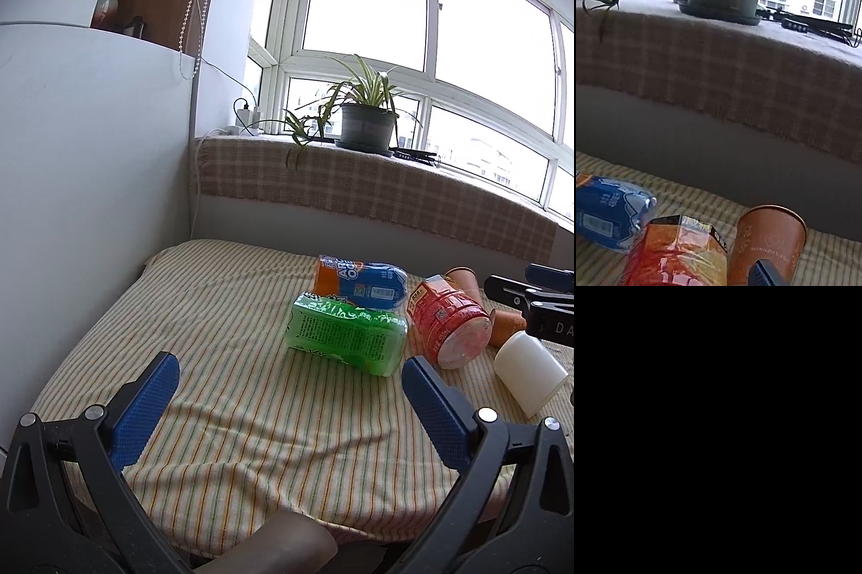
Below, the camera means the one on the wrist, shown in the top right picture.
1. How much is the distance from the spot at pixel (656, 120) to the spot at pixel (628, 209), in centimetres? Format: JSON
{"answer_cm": 25.4}
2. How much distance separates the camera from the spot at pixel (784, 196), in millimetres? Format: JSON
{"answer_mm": 497}
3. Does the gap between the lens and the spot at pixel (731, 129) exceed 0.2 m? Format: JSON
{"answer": true}
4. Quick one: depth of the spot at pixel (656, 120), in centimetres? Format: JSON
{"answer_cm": 50.7}
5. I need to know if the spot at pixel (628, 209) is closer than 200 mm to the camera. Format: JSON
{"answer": false}
